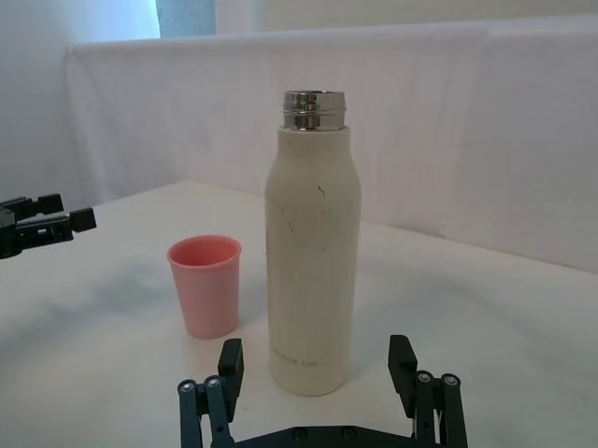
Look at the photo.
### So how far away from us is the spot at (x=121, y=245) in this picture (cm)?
54.3 centimeters from the camera.

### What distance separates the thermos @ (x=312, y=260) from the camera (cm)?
The thermos @ (x=312, y=260) sits about 23.0 centimeters away.

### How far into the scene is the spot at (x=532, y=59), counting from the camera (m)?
Approximately 0.425 meters.

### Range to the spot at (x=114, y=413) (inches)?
It's 10.7 inches away.

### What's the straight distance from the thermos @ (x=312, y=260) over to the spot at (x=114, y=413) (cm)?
Close to 19.2 centimeters.

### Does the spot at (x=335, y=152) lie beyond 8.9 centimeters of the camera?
yes

